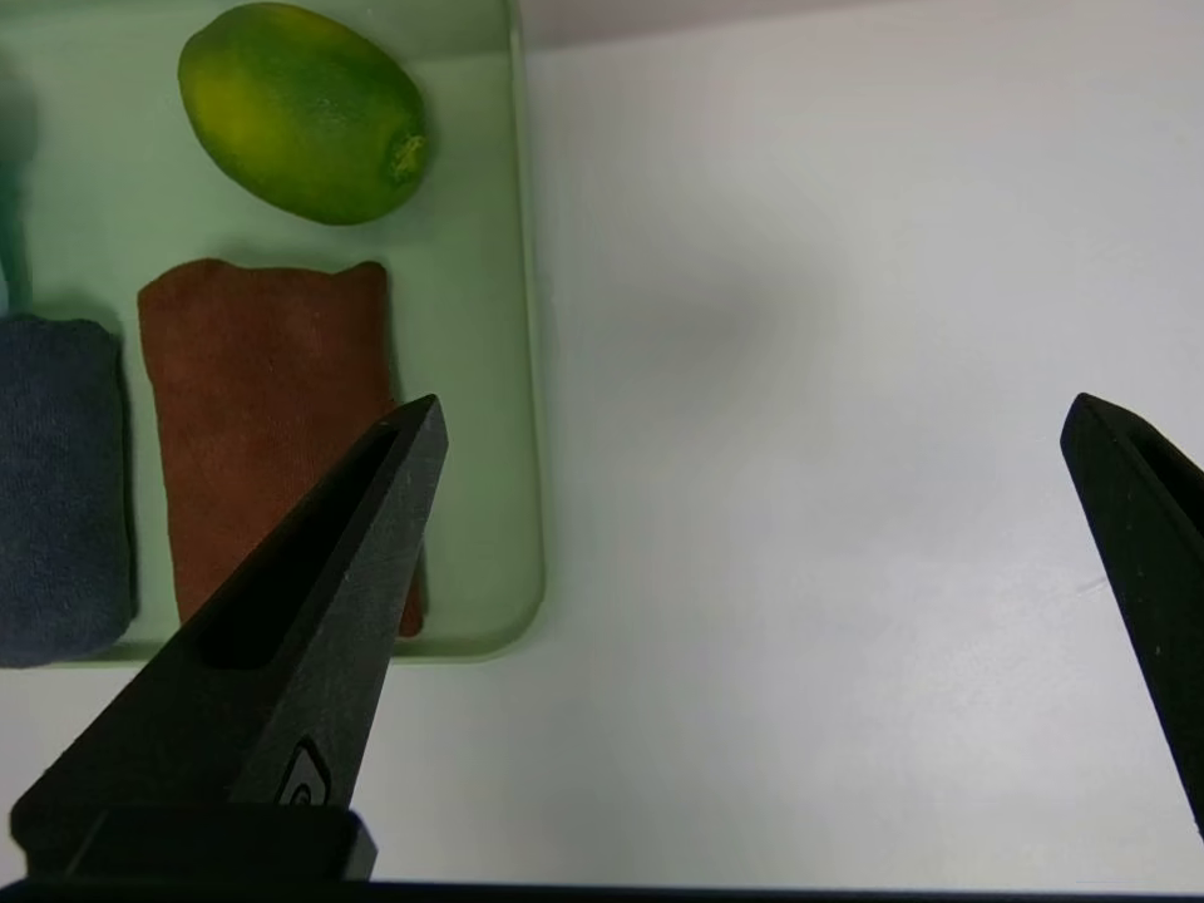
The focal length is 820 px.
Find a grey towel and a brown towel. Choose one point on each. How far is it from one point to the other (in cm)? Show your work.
Grey towel: at (36, 491), depth ≈ 28.8 cm
Brown towel: at (247, 376), depth ≈ 26.9 cm
Offset across the image ≈ 9.4 cm
Depth offset = 28.8 - 26.9 = 1.9 cm
Total distance = sqrt(offset across the image^2 + depth offset^2) = sqrt(9.4^2 + 1.9^2) = 9.6 cm
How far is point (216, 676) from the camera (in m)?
0.076
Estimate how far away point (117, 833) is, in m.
0.061
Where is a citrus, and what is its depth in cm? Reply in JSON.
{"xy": [302, 110], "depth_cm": 25.1}
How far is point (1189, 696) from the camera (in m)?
0.093
